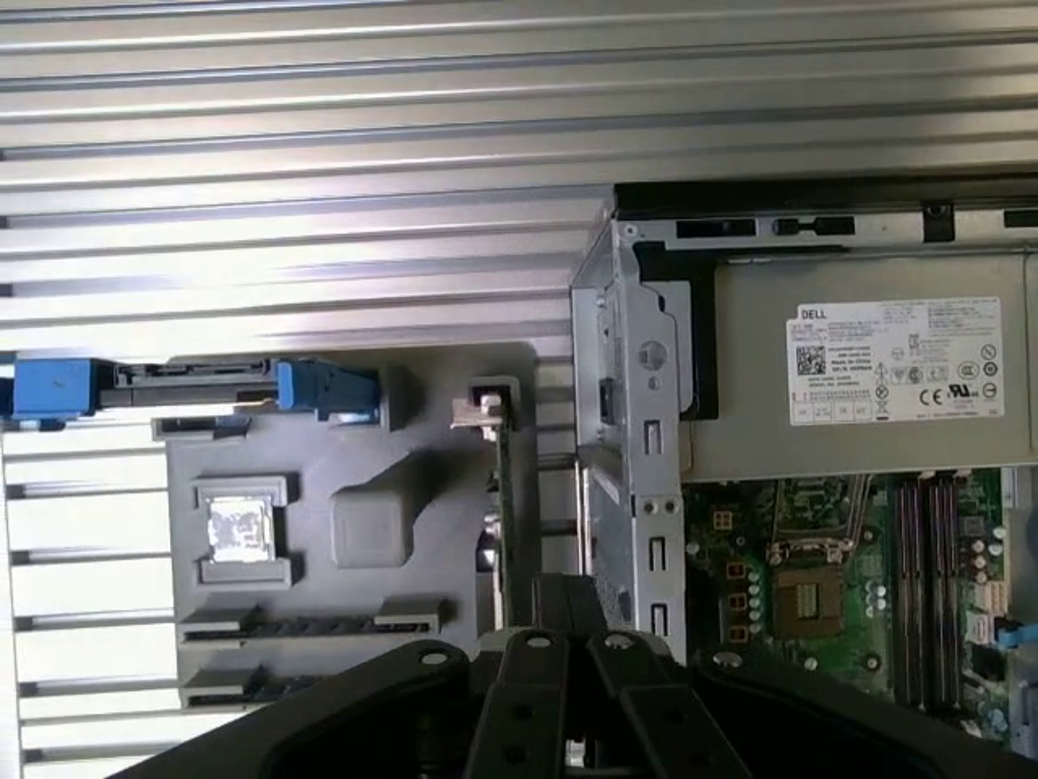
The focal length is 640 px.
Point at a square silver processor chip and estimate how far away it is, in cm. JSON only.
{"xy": [239, 520], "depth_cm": 35.9}
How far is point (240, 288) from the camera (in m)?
0.38
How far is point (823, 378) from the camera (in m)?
0.23
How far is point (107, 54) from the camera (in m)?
0.37
